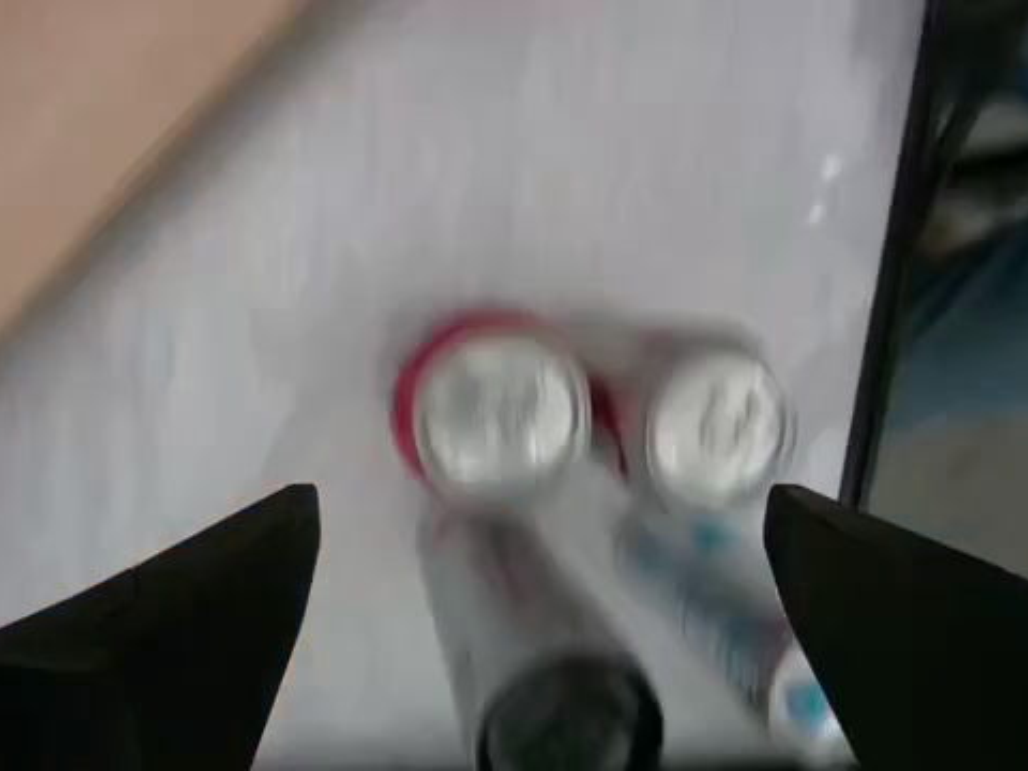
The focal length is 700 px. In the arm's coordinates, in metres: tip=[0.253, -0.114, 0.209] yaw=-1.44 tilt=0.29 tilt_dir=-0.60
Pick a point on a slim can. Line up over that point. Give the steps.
Slim can: pixel (560, 709)
Going straight down, the gripper lands at: (444, 413)
Gap right in the picture ≈ 0.029 m
Gap up in the picture ≈ -0.084 m
Picture right, in the arm's axes = (cos(yaw), sin(yaw)) = (cos(-1.44), sin(-1.44)) = (0.130, -0.991)
Picture up, in the arm's axes = (-sin(yaw), cos(yaw)) = (0.991, 0.130)
Move = gap right × picture right + gap up × picture up = 0.029 × (0.130, -0.991) + (-0.084) × (0.991, 0.130) = (-0.079, -0.040) m
Goal = tip + move = (0.253, -0.114) + (-0.079, -0.040) = (0.174, -0.154) m
Length of the move = √((-0.079)² + (-0.040)²) = 0.089 m
Already lined up (within 0.02 m)? 0.089 ≥ 0.02, so no
